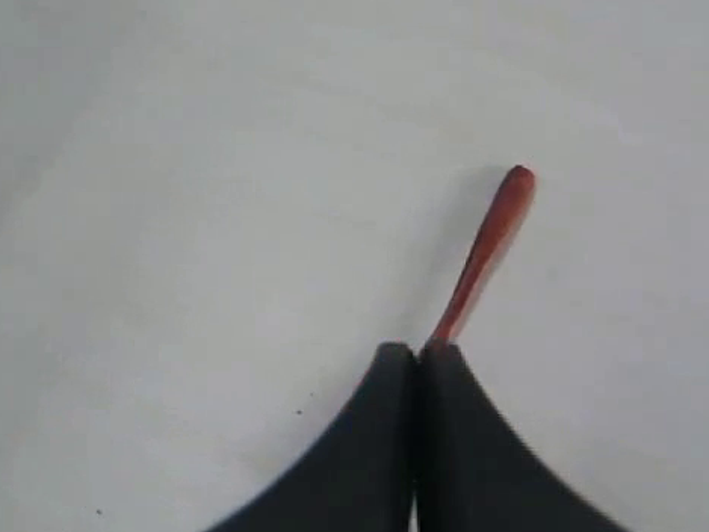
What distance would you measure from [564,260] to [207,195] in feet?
0.584

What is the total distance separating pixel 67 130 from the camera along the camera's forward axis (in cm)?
39.0

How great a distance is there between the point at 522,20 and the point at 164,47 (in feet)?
0.661

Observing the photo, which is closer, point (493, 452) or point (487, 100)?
point (493, 452)

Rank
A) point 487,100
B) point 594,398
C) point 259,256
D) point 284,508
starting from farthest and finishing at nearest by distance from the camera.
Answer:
point 487,100 > point 259,256 > point 594,398 > point 284,508

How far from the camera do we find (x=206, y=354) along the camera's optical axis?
34.2 centimetres

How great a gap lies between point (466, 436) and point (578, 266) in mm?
282

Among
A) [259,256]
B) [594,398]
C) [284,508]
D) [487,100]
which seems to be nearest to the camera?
[284,508]

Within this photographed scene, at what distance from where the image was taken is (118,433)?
0.330 m

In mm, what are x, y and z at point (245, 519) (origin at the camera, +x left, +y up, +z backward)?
(10, -23, -70)

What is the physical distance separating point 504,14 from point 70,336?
0.932 ft

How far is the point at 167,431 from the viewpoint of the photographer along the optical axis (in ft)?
1.081

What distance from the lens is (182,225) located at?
367mm

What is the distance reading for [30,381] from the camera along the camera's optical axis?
340mm

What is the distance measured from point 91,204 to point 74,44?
0.334 ft

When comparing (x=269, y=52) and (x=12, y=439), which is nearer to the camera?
(x=12, y=439)

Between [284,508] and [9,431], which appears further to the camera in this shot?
[9,431]

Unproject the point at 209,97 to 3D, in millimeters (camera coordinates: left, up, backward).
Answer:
(77, 90, -397)

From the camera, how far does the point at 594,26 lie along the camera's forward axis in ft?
1.351

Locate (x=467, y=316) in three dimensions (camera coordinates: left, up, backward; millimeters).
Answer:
(-52, -23, -343)

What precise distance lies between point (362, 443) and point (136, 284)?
289mm

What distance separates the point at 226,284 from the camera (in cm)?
35.5

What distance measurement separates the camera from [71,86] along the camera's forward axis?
401 millimetres
